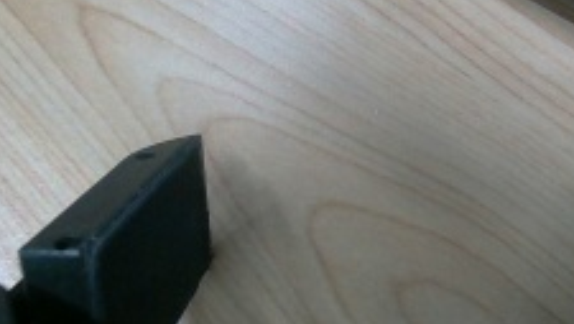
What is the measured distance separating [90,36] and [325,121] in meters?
0.059

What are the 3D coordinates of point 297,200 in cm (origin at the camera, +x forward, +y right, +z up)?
(10.8, 0.2, -0.7)

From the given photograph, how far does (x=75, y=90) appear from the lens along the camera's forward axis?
0.127 meters

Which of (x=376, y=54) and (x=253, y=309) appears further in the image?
(x=376, y=54)

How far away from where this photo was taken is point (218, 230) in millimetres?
107

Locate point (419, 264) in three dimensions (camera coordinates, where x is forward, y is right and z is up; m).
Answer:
(0.099, 0.024, -0.019)

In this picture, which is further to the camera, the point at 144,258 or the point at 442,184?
the point at 442,184

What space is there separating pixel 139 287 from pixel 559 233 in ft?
0.241

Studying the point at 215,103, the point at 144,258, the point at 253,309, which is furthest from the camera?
the point at 215,103

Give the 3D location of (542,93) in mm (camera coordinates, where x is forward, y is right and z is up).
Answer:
(111, 54, 15)

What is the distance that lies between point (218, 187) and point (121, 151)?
0.073ft

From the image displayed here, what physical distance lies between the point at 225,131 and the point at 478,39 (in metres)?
0.059

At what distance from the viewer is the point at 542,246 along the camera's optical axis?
0.319ft

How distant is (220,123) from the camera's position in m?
0.118

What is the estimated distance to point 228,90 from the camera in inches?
4.77

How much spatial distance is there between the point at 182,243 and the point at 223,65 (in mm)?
53

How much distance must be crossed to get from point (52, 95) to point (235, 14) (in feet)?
0.142

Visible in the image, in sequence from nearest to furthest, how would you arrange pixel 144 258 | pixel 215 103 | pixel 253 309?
pixel 144 258
pixel 253 309
pixel 215 103

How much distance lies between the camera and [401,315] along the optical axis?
0.096 metres

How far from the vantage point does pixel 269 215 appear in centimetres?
10.7

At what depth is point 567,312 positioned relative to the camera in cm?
9.2

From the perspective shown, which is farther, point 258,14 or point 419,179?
point 258,14

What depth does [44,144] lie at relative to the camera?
0.398 ft
